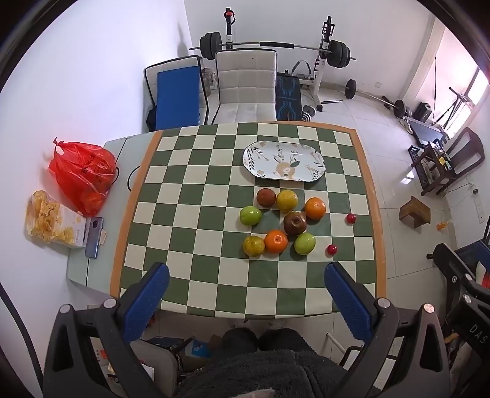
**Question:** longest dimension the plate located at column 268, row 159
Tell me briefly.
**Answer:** around 11.2 inches

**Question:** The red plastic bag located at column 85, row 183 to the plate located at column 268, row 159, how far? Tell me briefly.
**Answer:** That's roughly 26.5 inches.

